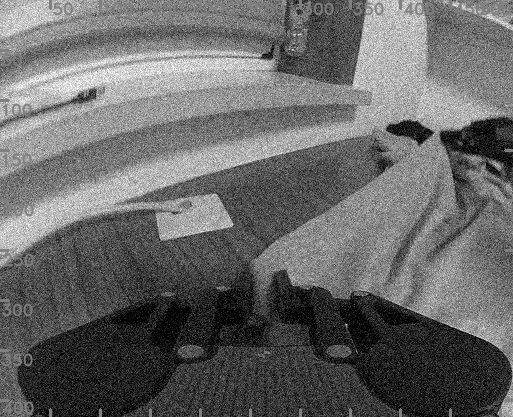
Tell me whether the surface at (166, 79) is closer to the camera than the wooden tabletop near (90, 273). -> no
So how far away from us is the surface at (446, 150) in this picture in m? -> 0.293 m
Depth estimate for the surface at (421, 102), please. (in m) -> 0.743 m
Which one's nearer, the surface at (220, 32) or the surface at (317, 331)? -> the surface at (317, 331)
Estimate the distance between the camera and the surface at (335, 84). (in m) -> 0.354 m
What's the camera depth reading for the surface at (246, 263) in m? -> 0.197 m
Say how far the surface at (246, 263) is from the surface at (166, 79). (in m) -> 0.216 m
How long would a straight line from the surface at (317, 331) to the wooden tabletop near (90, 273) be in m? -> 0.180 m
